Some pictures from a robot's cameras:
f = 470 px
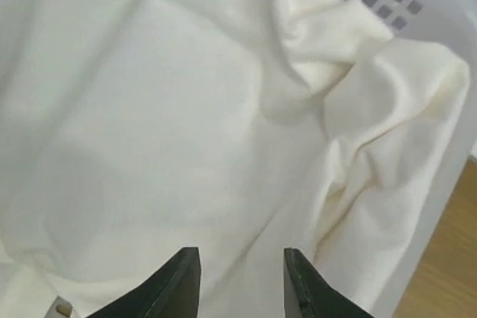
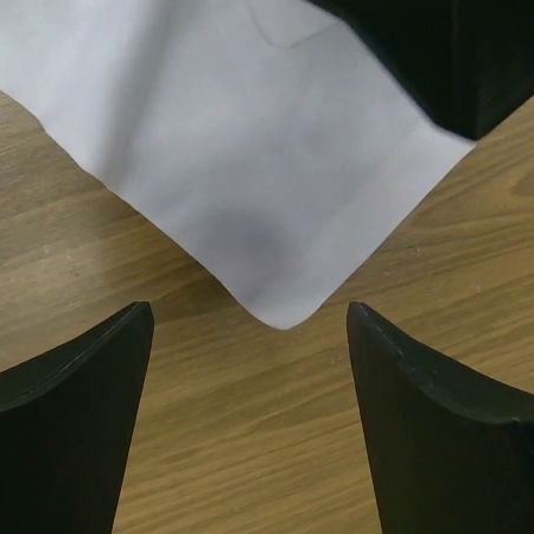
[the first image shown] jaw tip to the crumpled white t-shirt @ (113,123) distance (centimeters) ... 14.8
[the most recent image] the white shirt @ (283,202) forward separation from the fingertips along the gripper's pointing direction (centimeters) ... 4.7
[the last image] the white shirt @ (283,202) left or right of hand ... right
